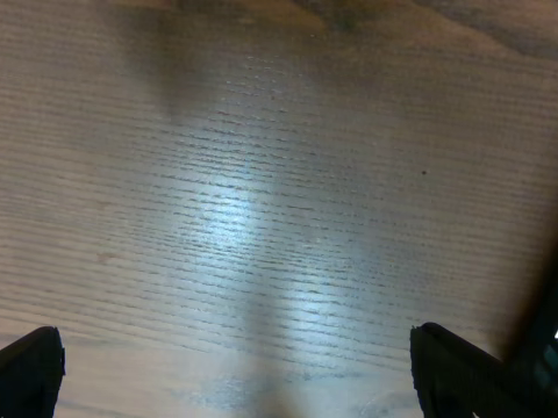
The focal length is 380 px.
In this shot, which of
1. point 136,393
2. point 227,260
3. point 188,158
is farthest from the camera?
point 136,393

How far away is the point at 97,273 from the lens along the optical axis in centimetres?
19.7

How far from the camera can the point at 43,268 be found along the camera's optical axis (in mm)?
196

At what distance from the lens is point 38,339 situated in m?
0.083

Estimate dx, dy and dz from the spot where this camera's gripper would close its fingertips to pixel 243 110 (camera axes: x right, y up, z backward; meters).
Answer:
(-0.007, 0.077, -0.070)

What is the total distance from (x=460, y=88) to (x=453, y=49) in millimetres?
16

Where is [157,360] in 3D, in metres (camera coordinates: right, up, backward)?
(-0.074, -0.093, -0.224)

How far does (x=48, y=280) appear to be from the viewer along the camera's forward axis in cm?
19.8

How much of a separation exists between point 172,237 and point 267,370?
0.341 feet

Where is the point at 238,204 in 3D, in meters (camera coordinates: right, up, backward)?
(-0.020, 0.002, -0.183)

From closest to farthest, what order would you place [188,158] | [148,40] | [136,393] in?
[148,40] < [188,158] < [136,393]

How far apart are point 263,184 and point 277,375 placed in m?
0.125

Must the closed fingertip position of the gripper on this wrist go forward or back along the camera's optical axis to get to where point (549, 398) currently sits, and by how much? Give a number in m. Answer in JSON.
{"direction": "back", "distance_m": 0.032}

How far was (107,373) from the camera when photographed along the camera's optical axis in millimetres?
228

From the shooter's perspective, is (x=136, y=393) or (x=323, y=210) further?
(x=136, y=393)

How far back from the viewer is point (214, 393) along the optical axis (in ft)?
0.772

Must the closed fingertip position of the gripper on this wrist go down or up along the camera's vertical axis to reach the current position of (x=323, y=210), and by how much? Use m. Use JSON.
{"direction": "up", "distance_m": 0.033}

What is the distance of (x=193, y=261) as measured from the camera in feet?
0.642

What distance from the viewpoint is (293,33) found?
15.3 centimetres

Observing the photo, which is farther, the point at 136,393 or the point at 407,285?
the point at 136,393

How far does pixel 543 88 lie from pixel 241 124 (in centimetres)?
12.7

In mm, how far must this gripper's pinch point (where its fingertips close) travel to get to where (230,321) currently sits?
122

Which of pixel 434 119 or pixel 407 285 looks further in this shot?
pixel 407 285

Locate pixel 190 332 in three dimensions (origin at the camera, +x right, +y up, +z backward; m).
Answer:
(-0.052, -0.072, -0.215)

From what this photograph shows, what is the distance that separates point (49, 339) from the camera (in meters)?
0.088

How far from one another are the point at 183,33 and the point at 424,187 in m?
0.127
